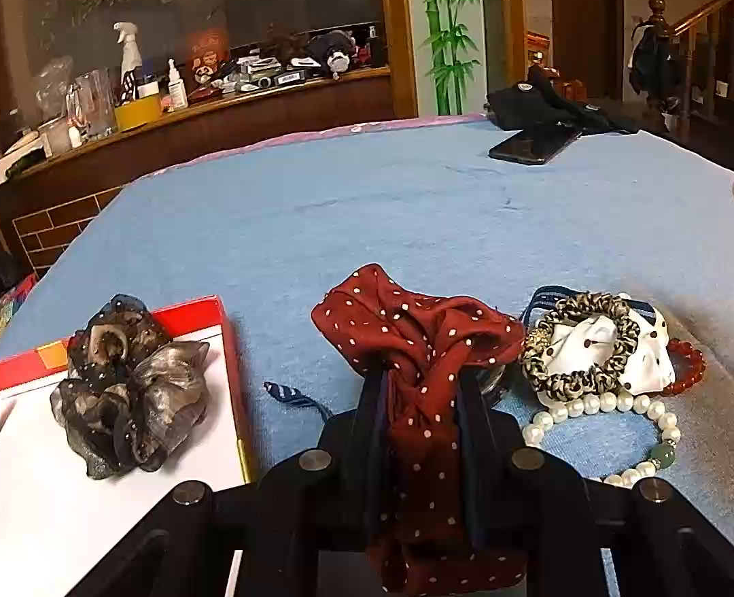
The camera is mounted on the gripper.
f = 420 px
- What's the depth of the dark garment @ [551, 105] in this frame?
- 56.1 cm
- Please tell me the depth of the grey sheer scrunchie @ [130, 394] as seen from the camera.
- 17.2 cm
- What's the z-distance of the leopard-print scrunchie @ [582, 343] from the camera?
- 16.0 cm
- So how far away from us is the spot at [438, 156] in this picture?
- 50.7 cm
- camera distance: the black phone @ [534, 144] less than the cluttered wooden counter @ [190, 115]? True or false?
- True
